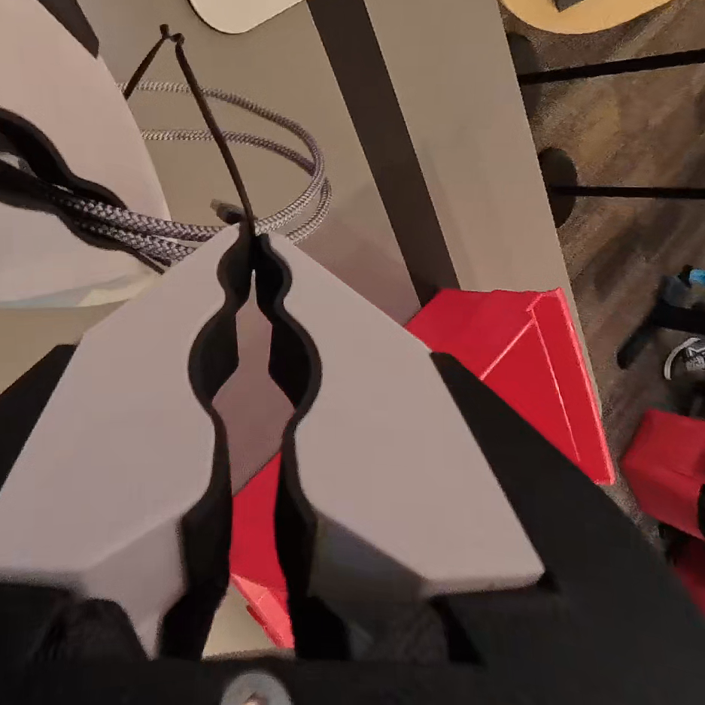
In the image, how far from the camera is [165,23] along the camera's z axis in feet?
1.035

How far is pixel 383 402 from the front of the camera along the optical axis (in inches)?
3.48

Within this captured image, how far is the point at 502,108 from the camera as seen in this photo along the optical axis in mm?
534

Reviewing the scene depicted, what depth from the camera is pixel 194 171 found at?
35.0 cm

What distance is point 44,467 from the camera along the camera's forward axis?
0.233 ft

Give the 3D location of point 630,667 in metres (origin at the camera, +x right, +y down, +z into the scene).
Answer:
(0.025, 0.029, 0.065)

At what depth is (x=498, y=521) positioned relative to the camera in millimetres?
75

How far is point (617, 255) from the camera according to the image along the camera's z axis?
2.288 m

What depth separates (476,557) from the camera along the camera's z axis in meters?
0.071

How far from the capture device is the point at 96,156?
0.123 meters

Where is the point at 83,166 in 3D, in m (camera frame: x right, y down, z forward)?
(-0.060, -0.041, 0.121)
